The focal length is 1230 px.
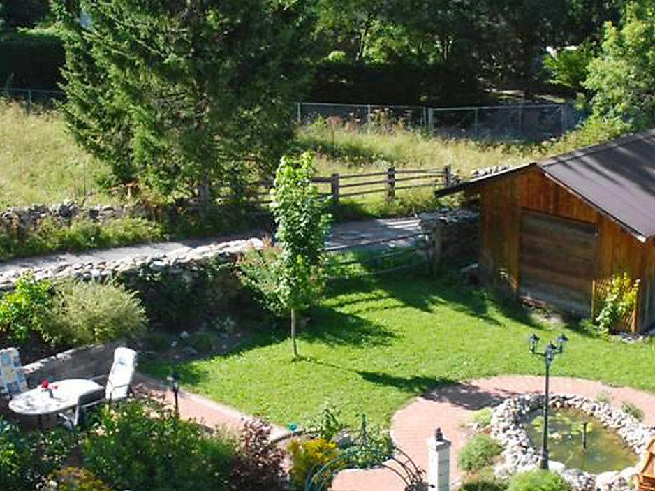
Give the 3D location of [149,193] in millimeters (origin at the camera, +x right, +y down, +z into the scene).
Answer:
(-3552, -1018, 24562)

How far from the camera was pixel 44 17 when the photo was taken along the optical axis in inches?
1743

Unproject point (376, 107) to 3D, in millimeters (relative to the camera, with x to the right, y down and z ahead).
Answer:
(1450, -4083, 36917)

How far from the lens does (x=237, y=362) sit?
19.4 m

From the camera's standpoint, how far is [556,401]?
18.2m

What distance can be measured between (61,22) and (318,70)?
43.3ft

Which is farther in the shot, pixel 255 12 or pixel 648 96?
pixel 648 96

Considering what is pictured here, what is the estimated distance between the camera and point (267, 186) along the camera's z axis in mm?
25590

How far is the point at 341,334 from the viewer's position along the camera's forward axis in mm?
20476

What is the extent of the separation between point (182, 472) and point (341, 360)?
20.9 feet

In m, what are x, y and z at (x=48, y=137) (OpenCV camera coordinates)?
(-6.47, -2.49, 28.73)

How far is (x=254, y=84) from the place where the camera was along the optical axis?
24.3 meters

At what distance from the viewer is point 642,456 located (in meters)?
15.6

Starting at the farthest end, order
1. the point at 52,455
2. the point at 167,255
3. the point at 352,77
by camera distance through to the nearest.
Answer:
the point at 352,77 > the point at 167,255 > the point at 52,455

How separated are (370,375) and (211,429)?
3.67 meters

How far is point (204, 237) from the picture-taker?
23584 mm

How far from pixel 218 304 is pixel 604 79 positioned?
1568 centimetres

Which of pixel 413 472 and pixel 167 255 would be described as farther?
pixel 167 255

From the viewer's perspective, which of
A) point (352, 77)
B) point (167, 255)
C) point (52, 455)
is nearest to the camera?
point (52, 455)

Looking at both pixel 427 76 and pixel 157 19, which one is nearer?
pixel 157 19

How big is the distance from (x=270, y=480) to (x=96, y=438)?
6.86 ft

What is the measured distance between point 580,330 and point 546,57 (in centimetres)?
2086

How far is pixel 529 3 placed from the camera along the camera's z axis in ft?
120
